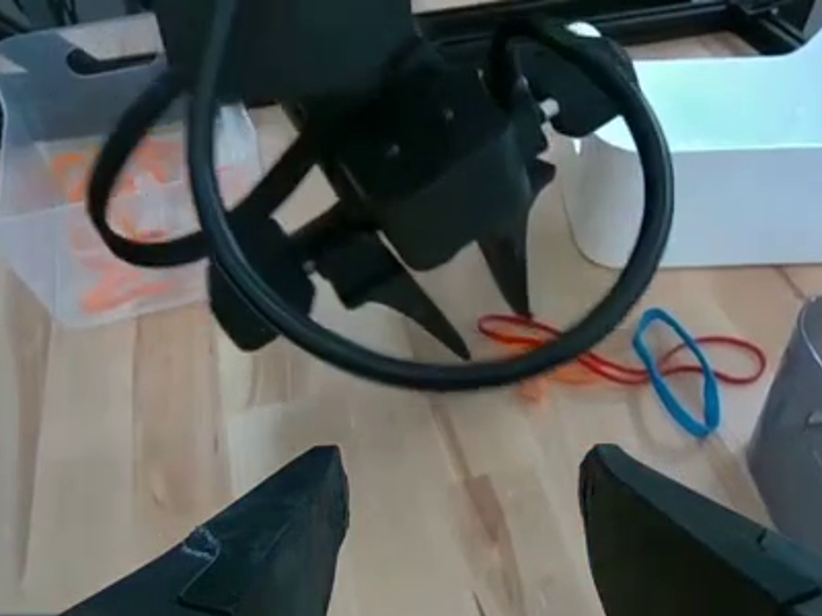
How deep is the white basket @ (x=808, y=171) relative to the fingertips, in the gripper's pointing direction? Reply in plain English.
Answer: 24.0cm from the fingertips.
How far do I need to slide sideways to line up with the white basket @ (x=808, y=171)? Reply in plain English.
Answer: That's 18.2cm to the right.
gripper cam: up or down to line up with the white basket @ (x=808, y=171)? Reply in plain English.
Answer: Direction: up.
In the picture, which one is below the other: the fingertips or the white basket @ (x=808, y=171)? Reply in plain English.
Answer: In the picture, the fingertips are below the white basket @ (x=808, y=171).
